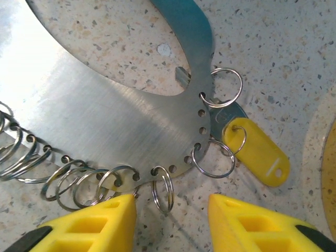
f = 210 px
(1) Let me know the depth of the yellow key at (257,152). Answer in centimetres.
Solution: About 12.0 cm from the camera.
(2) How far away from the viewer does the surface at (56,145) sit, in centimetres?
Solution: Estimated at 10.5 cm.
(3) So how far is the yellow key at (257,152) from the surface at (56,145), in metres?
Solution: I get 0.110 m.
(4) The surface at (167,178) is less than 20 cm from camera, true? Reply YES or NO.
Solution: YES
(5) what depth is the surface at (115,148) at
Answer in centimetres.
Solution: 10.9 cm from the camera.
